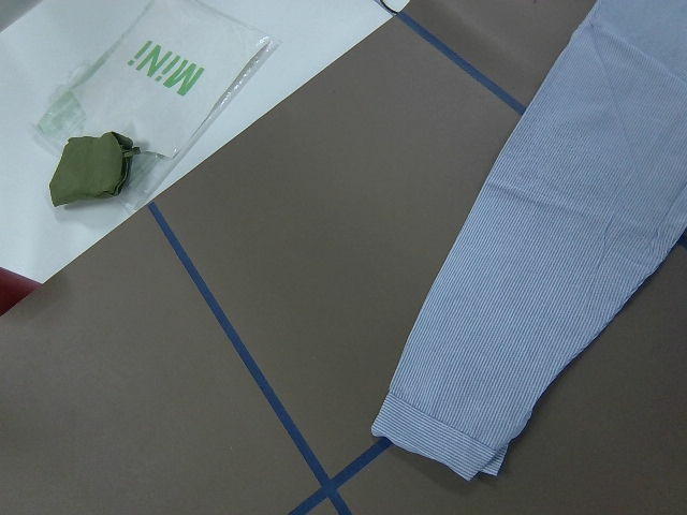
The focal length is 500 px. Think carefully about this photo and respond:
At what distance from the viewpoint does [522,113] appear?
0.55m

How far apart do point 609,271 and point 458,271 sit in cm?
13.8

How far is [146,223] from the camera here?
614 mm

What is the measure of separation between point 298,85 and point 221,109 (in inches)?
5.07

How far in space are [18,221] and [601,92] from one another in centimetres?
83.9

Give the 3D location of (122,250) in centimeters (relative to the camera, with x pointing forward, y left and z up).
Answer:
(60.8, 26.9, 1.2)

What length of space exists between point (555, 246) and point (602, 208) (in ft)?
0.20

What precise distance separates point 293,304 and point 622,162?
367 mm

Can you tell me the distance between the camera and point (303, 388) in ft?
1.63

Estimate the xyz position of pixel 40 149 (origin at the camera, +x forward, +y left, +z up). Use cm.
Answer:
(84.2, 51.4, 18.8)

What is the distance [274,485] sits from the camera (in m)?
0.47

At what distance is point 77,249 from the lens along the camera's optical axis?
737 millimetres

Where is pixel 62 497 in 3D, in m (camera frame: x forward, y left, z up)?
(0.513, 0.291, -0.245)

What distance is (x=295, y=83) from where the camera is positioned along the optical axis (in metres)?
0.78

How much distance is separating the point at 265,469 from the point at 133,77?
0.70m

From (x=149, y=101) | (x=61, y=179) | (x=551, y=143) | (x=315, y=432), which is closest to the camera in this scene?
(x=315, y=432)

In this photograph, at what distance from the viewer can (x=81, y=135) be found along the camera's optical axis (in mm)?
833

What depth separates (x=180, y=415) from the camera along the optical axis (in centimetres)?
51.6

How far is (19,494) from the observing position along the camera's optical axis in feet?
1.72

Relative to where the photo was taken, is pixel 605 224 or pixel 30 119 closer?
pixel 605 224

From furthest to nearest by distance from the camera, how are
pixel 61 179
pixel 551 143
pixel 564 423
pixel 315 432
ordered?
pixel 61 179
pixel 551 143
pixel 315 432
pixel 564 423

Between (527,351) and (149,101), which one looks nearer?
(527,351)

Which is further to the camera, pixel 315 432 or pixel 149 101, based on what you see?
pixel 149 101
